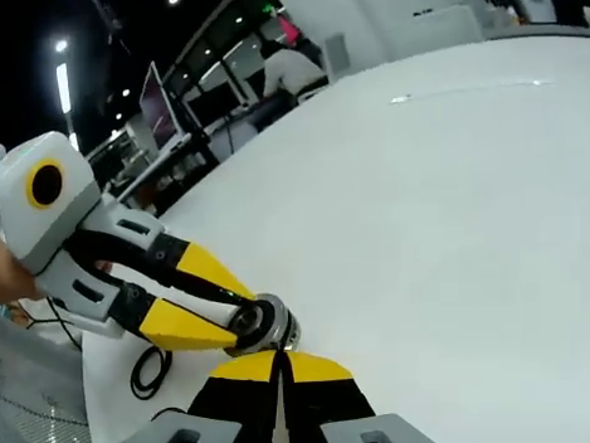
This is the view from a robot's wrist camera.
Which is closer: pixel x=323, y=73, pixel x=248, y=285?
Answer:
Depth-wise, of pixel x=323, y=73 and pixel x=248, y=285, the nearer is pixel x=248, y=285.
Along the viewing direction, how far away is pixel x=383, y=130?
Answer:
From the viewpoint of this photo, pixel x=383, y=130 is 31.1 cm away.
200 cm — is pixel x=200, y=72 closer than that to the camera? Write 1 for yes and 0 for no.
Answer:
0
